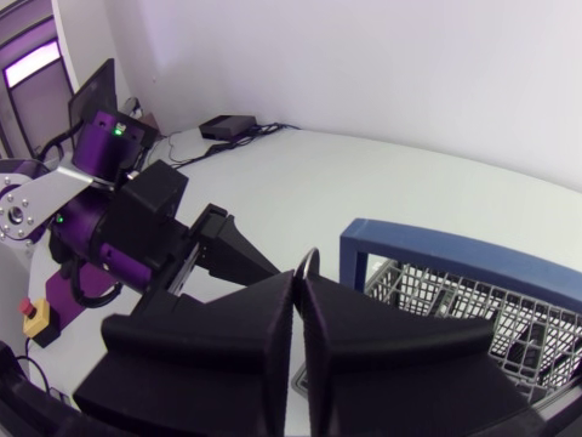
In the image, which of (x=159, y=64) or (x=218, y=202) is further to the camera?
(x=159, y=64)

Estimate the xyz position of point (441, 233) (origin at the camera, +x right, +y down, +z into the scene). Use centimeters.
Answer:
(6.5, 0.7, 10.6)

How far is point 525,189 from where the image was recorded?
0.40 m

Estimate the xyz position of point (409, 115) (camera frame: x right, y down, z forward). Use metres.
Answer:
(0.282, -0.243, 0.584)

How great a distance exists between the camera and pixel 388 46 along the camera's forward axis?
1.653 ft

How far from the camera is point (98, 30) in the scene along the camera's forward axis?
1510 mm

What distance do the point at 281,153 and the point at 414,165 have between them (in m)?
0.35

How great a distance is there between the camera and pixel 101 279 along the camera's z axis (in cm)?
47.3

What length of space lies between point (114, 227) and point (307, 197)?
0.43 meters

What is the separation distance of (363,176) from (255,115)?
60.5 centimetres

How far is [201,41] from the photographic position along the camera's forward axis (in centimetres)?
93.1

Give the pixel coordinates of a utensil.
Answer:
(308, 260)

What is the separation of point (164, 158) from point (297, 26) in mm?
692

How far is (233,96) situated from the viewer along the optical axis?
101.0cm

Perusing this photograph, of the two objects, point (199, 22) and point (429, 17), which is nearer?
point (429, 17)

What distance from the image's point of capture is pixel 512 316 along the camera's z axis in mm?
150

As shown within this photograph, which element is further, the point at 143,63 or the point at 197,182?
the point at 143,63

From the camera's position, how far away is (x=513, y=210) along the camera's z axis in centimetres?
36.9
